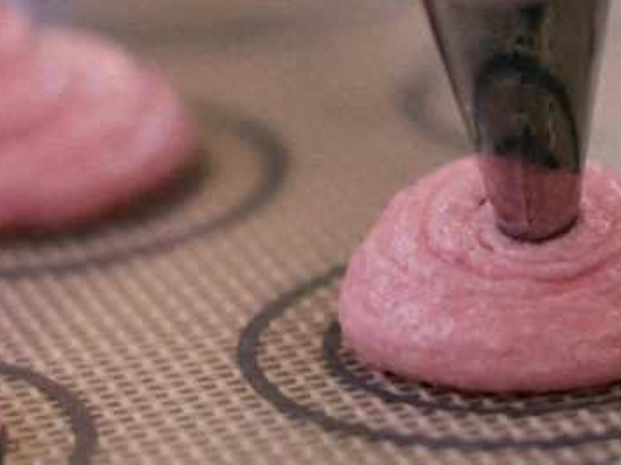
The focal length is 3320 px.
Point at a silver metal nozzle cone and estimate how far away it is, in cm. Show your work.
Location: (525, 99)
Edges: (518, 4), (539, 239)
Size in the image = sqrt((539 - 518)^2 + (239 - 4)^2) = 236 px
Actual size ≈ 1.9 cm
Distance from the camera = focal length * actual size / size in the image = 3320 * 1.9 / 236 = 26.7 cm
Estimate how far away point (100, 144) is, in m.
0.334
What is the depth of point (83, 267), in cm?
31.9
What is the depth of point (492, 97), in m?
0.265
